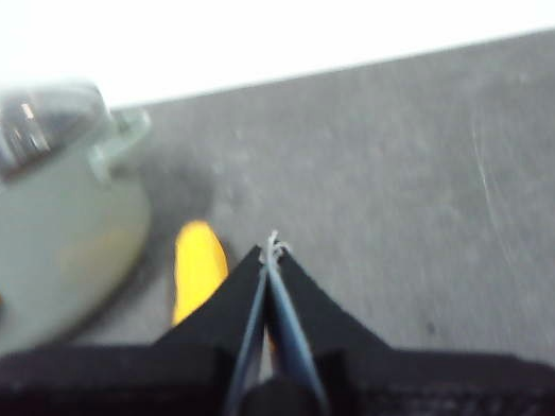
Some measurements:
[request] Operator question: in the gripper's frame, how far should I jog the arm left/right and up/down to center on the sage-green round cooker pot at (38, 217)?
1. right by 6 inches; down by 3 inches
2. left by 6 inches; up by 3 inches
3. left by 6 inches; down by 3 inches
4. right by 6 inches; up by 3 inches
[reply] 3
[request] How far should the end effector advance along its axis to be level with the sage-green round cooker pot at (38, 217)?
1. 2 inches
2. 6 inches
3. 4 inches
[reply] 2
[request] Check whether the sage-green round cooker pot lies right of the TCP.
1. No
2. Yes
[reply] 1
